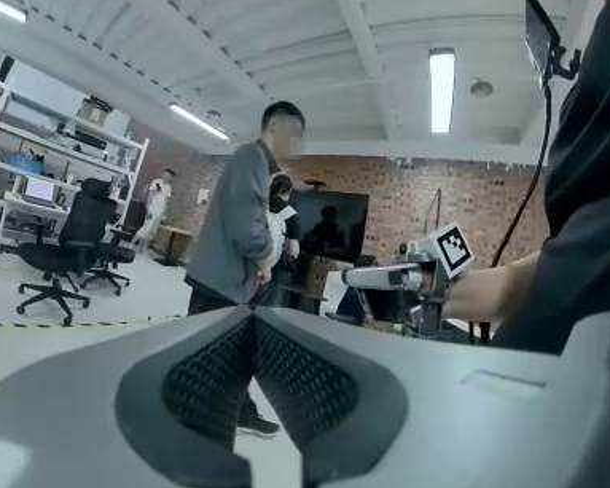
* **distance from camera to the spot at (454, 195):** 2.74m
* **closer to viewer the spot at (408, 144) vs the spot at (429, 40):** the spot at (429, 40)
* **the spot at (193, 198)-the spot at (225, 188) closer to camera:** the spot at (225, 188)
* **the spot at (343, 302) z distance from camera:** 2.32m
